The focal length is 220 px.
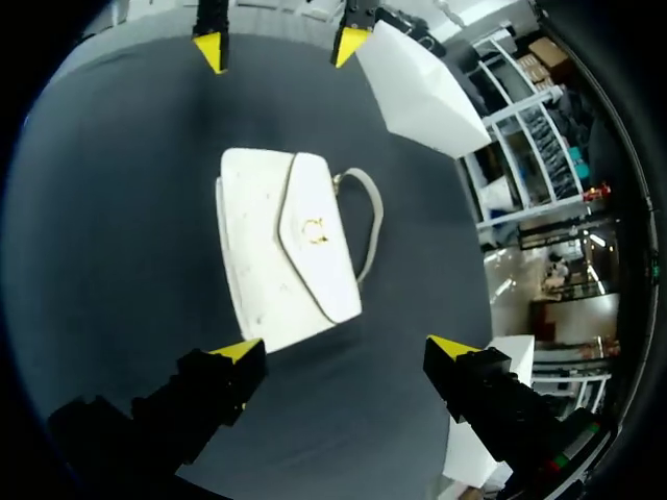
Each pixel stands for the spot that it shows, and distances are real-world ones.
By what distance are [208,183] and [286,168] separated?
10.3 centimetres

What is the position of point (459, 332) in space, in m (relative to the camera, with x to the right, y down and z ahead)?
(0.264, 0.169, 0.443)

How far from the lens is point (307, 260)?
212 mm

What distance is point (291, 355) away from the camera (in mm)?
246

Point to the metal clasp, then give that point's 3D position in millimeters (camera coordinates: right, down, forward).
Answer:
(311, 232), at (-34, -27, 220)

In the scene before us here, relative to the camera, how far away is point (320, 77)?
13.72 inches

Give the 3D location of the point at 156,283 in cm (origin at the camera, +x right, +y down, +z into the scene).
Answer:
(-20.4, 2.7, 17.6)

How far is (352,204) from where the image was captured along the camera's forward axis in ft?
1.090

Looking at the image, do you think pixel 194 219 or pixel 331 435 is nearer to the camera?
pixel 194 219

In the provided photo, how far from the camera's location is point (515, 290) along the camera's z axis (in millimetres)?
3120

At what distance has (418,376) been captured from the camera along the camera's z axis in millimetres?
352

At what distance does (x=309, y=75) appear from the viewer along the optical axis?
0.334 meters

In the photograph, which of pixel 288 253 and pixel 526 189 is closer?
pixel 288 253

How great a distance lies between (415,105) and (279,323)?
0.446 metres

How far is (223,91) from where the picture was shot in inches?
9.35

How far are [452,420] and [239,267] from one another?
1.875 feet

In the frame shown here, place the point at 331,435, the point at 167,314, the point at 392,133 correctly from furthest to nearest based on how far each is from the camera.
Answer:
1. the point at 392,133
2. the point at 331,435
3. the point at 167,314

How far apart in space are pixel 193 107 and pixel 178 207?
6.59 inches
